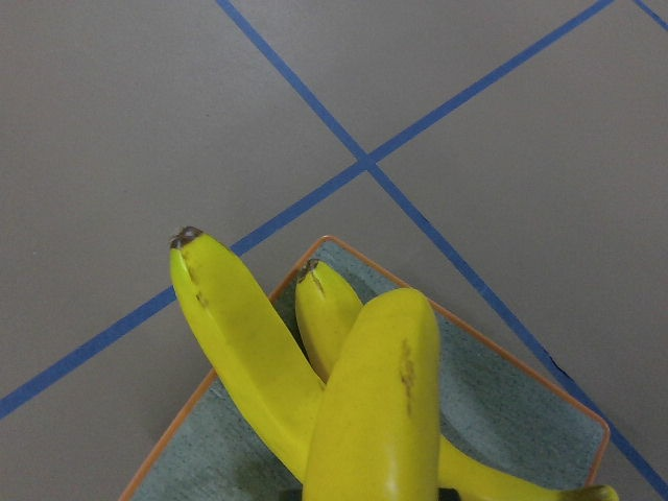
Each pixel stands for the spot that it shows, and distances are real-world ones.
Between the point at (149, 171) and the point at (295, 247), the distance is 4.7 inches.
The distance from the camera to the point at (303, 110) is 15.7 inches.
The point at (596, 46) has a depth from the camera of 19.7 inches.
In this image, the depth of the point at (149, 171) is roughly 13.9 inches.
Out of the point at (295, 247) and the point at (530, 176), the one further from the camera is the point at (530, 176).
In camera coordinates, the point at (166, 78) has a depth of 15.1 inches.
